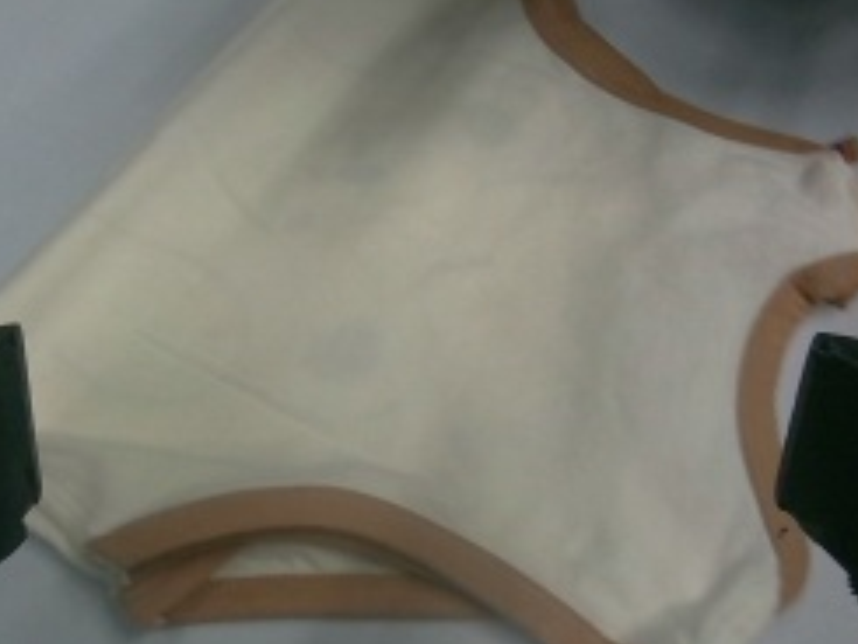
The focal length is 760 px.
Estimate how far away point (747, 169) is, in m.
0.274
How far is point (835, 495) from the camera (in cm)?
7.9
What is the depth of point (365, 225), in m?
0.256
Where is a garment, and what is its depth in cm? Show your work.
Position in the image: (436, 313)
Endpoints: (66, 231), (777, 389)
Size in pixels = √((777 - 66)² + (389 - 231)²) = 728 px
Physical size ≈ 22.9 cm
Distance = focal length · physical size / size in pixels = 760 · 22.9 / 728 = 23.9 cm
